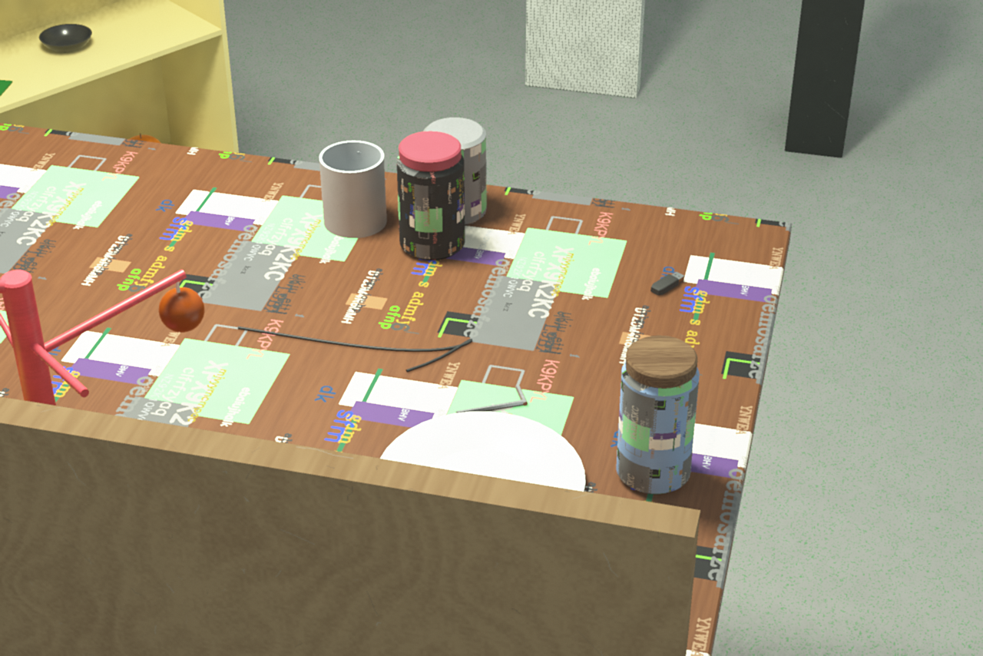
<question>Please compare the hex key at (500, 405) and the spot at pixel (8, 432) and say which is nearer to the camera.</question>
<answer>The spot at pixel (8, 432)</answer>
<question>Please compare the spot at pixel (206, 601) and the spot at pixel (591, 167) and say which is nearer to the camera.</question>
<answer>The spot at pixel (206, 601)</answer>
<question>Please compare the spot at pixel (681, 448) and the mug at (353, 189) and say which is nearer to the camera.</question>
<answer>The spot at pixel (681, 448)</answer>
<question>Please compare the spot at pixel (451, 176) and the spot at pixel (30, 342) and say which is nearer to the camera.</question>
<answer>The spot at pixel (30, 342)</answer>
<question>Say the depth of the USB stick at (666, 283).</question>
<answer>About 184 centimetres</answer>
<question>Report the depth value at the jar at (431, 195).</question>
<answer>About 184 centimetres</answer>
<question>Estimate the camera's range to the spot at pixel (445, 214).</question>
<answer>About 186 centimetres</answer>
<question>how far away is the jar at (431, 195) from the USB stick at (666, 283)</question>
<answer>About 28 centimetres</answer>
